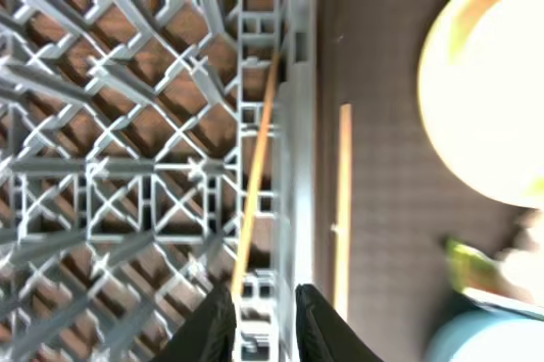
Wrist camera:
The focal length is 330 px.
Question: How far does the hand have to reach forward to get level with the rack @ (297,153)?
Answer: 3.4 inches

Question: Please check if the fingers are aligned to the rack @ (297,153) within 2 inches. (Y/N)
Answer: Y

